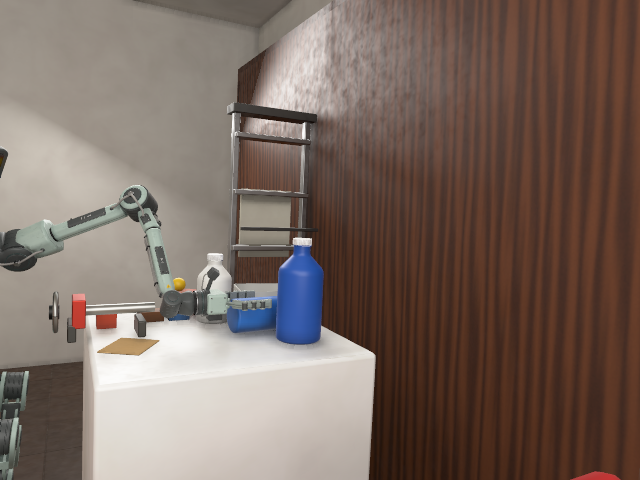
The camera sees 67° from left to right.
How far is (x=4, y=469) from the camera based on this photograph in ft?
4.20

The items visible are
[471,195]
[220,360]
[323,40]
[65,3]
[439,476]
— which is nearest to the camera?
[220,360]

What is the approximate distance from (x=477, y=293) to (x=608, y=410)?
452mm

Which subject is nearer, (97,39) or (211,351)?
(211,351)

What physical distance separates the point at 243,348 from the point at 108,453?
0.37 meters

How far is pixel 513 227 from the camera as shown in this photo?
1.32 metres

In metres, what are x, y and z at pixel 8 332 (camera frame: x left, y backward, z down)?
(2.126, -3.320, 0.631)

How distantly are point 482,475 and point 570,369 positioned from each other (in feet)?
1.52

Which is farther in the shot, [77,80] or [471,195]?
[77,80]

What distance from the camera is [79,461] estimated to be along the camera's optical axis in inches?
87.50

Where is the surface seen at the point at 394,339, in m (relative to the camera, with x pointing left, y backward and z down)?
(-0.275, -1.798, 0.368)

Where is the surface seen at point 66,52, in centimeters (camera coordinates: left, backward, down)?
(173.8, -333.5, -128.5)

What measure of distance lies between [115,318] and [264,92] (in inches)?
80.48

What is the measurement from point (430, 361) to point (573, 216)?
689 mm

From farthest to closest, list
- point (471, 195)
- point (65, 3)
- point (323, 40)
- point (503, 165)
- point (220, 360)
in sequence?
point (65, 3), point (323, 40), point (471, 195), point (503, 165), point (220, 360)

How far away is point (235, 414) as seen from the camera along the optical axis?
41.24 inches

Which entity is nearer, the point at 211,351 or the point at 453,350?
the point at 211,351

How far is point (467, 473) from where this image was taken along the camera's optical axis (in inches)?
57.73

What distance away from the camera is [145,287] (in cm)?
370.7

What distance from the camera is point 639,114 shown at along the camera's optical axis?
3.392ft

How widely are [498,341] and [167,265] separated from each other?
3.049 feet

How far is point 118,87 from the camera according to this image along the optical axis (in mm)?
3502

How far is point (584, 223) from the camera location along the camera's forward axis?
3.746ft
